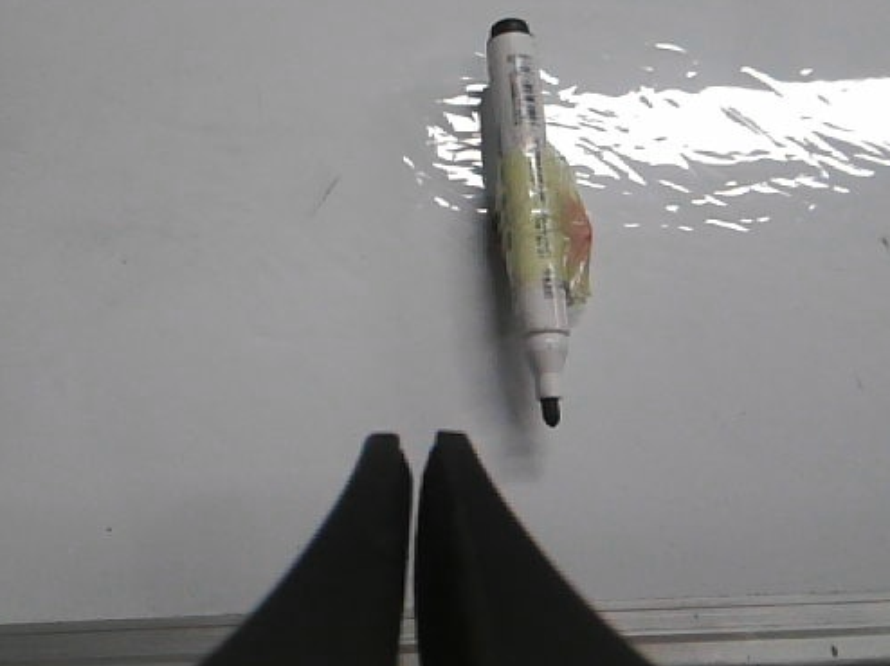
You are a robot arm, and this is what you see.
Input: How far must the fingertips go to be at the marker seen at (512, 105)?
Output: 17.5 cm.
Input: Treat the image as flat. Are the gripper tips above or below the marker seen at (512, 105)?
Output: Below.
